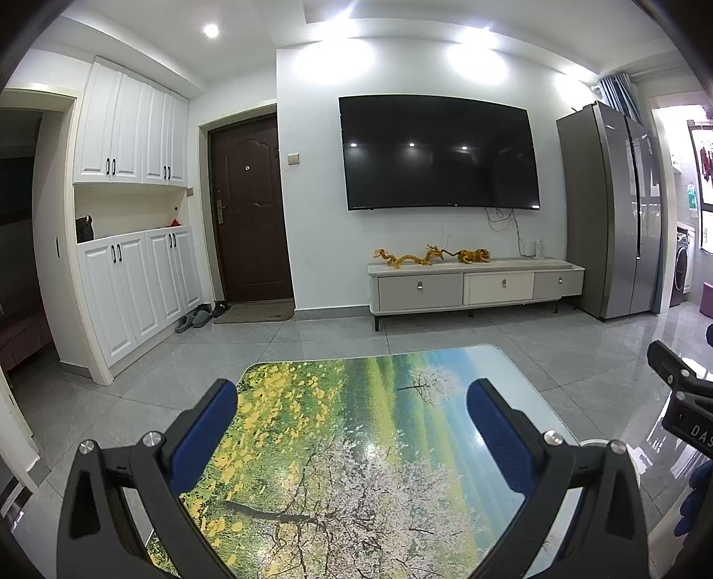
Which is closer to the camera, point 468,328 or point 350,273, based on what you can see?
point 468,328

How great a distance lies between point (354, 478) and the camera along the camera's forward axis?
29.8 cm

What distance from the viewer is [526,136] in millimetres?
1586

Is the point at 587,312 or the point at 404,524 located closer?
the point at 404,524

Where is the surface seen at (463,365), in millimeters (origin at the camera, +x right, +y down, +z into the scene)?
(229, 136, 522)

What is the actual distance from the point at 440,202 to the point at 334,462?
6.144 ft

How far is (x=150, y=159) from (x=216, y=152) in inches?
34.23

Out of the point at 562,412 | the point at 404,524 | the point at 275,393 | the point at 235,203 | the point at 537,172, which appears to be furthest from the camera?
the point at 235,203

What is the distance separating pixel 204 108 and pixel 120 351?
8.001 ft

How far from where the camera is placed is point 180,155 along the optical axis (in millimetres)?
2066

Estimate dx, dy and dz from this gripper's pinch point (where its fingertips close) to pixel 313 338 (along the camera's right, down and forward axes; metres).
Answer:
(-0.269, 0.226, 1.711)

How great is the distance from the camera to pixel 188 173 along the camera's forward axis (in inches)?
87.71

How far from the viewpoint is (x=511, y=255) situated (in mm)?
1958

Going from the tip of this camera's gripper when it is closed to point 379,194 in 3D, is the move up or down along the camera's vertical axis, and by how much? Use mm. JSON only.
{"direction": "up", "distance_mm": 774}

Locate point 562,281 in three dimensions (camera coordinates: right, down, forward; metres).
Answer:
(1.664, -0.145, 1.708)

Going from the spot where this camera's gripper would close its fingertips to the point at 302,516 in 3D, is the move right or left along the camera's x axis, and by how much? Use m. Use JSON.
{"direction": "left", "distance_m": 0.058}

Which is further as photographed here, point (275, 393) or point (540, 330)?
point (540, 330)

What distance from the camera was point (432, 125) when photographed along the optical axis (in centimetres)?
163.8

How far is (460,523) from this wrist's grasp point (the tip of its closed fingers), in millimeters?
254

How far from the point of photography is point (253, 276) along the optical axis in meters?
2.741

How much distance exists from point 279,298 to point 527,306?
2.390 metres

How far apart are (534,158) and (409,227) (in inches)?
49.66

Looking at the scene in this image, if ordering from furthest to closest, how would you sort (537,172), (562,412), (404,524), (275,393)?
1. (537,172)
2. (562,412)
3. (275,393)
4. (404,524)

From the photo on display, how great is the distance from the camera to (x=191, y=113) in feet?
6.651

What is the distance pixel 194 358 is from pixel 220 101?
2467 mm

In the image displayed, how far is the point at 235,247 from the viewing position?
8.750 ft

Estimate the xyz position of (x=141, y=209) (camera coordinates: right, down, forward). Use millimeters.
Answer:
(-1921, -823, 1843)
